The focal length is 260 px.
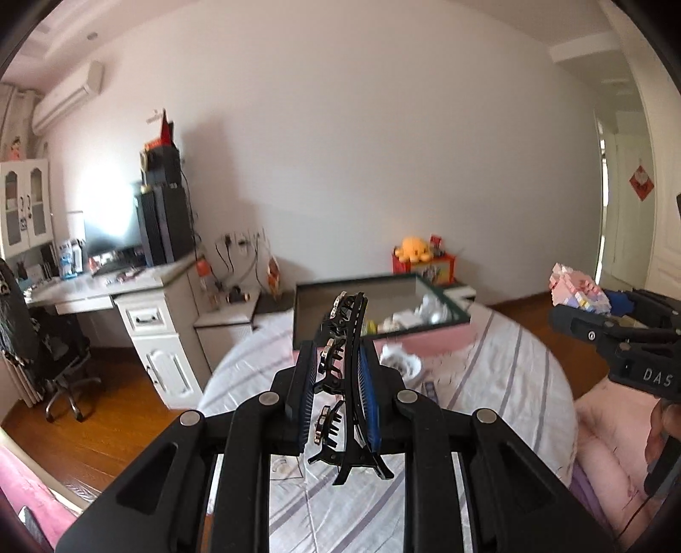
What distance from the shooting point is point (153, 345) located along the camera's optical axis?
0.950 meters

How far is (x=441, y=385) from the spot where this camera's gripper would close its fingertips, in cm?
25.7

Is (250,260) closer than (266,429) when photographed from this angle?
No

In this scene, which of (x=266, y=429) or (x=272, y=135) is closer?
(x=266, y=429)

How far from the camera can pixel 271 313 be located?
1.257m

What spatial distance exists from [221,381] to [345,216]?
1.219 meters

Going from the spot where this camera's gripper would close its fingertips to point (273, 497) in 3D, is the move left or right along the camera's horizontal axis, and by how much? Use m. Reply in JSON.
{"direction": "left", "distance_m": 0.058}

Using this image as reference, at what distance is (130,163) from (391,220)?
167.2cm

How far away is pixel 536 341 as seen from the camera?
35.4 cm

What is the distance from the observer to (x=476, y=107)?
130.3cm

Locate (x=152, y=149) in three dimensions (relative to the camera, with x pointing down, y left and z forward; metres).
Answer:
(-0.628, 0.870, 0.915)

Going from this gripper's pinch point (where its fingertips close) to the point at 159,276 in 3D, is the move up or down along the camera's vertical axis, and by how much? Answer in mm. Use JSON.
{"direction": "up", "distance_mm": 51}

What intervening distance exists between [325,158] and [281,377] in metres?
1.416

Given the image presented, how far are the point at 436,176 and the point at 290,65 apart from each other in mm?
1103

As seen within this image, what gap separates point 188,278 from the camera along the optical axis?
111.7cm

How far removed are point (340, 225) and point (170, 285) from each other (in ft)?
3.063

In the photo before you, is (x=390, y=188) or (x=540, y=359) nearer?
(x=540, y=359)

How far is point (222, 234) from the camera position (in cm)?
136.7

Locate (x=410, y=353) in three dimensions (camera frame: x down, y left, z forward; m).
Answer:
(0.110, -0.114, 0.372)

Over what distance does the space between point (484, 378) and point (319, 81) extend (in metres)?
1.558

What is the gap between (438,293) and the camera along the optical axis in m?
0.478

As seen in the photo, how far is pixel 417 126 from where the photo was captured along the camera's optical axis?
1.320m

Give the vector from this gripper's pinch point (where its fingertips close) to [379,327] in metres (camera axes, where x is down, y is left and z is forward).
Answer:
(0.046, -0.077, 0.306)

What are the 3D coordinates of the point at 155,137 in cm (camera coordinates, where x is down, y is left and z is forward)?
(-69.9, 87.7, 91.9)

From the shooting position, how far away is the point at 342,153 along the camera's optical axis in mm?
1325

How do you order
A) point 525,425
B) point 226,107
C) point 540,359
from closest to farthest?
point 525,425
point 540,359
point 226,107

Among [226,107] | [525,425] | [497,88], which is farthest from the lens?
[497,88]
